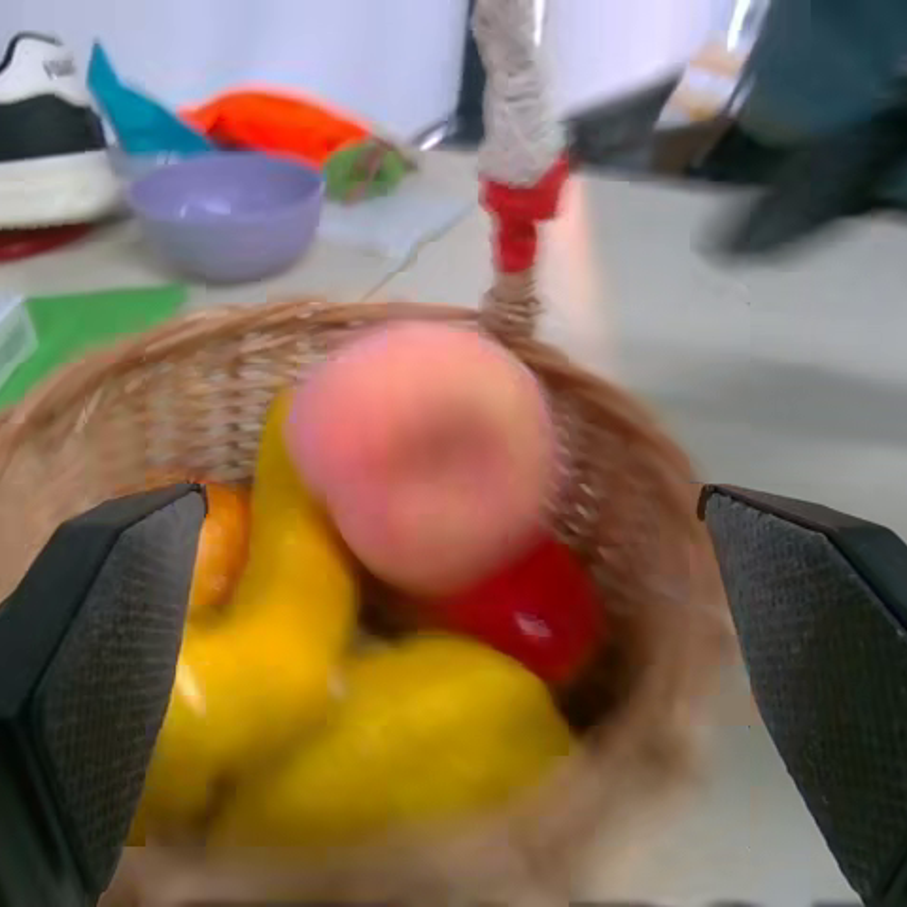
Prompt: Compared to 0.05 m, is the peach near (418, 433) wider? Write 1 for yes and 0 for no.
Response: 1

Prompt: Estimate how far from the lens the peach near (418, 433) is.
Response: Roughly 0.195 m

Prompt: What depth would a depth sensor at the camera report for the round tan wicker basket near (167, 401)?
Response: Roughly 0.260 m

Prompt: what is distance between the peach near (418, 433) and the round tan wicker basket near (167, 401)
Response: Roughly 0.108 m

